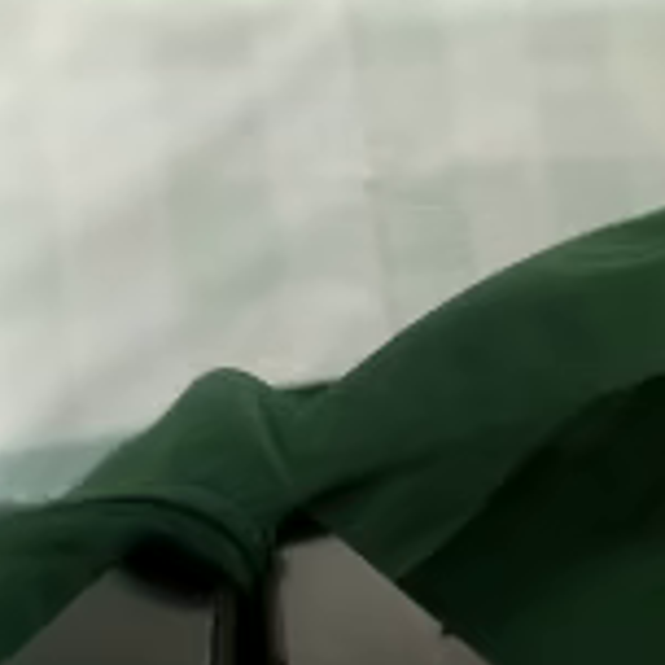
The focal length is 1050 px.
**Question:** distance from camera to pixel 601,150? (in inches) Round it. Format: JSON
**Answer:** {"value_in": 17}

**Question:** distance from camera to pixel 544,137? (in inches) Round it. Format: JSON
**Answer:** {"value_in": 16}

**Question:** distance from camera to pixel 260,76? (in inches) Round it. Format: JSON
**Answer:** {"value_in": 14}

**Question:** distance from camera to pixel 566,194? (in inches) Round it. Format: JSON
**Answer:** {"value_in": 16}

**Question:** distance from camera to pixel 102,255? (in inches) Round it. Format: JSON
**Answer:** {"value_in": 13}

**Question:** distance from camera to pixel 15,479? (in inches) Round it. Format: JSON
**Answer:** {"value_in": 13}

